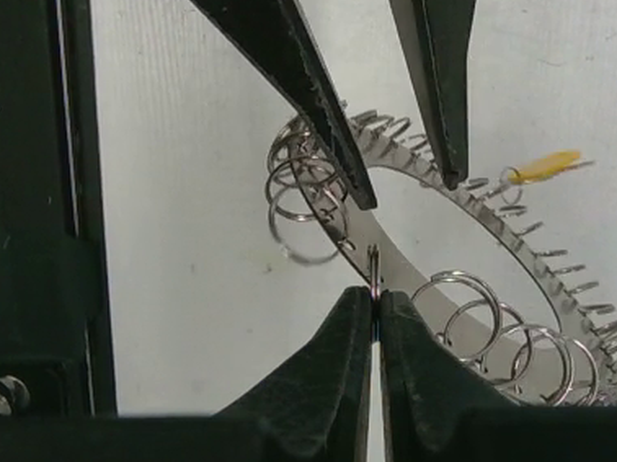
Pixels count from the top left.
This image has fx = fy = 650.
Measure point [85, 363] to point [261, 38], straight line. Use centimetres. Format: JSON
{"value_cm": 39.6}
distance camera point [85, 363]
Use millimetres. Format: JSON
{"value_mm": 468}
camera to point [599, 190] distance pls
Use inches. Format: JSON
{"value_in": 16.5}
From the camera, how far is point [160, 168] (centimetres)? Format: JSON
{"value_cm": 42.9}
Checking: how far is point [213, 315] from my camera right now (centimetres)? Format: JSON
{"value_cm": 45.3}
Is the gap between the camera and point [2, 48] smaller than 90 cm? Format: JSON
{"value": true}
